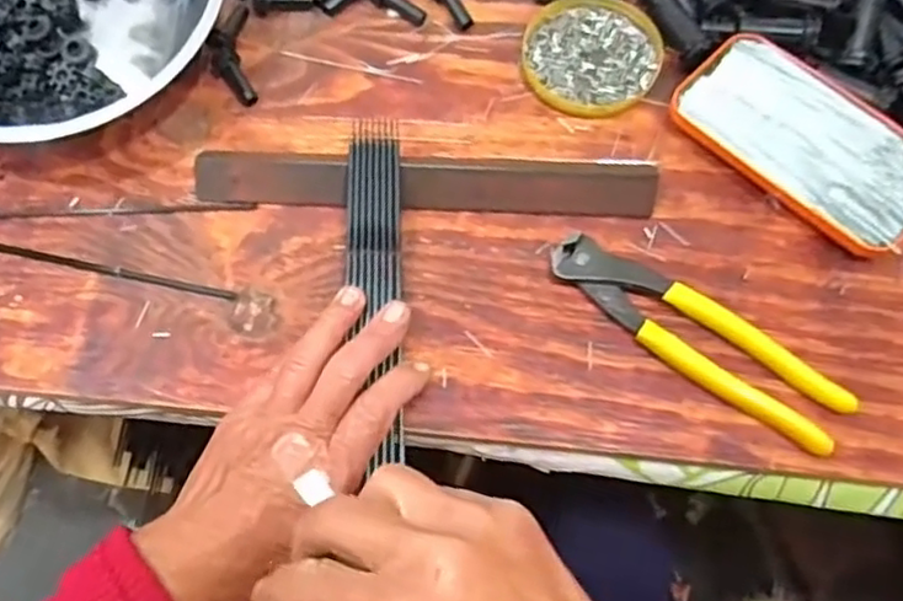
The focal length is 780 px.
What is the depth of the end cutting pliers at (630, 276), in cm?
41.6
